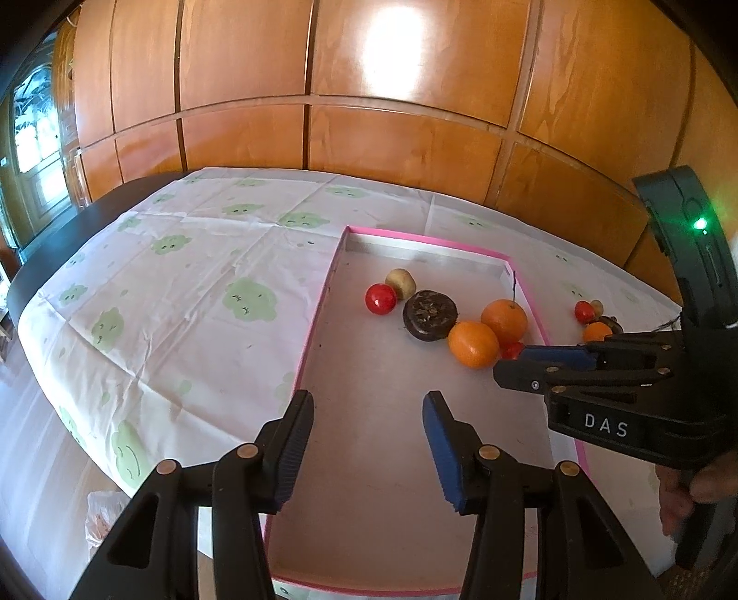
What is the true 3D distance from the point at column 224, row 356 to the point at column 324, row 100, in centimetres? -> 49.8
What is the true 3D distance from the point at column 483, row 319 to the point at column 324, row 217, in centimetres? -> 24.3
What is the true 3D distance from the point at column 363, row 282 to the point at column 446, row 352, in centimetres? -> 10.2
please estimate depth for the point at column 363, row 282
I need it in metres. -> 0.265
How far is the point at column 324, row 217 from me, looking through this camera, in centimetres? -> 35.4
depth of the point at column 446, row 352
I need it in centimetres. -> 21.7
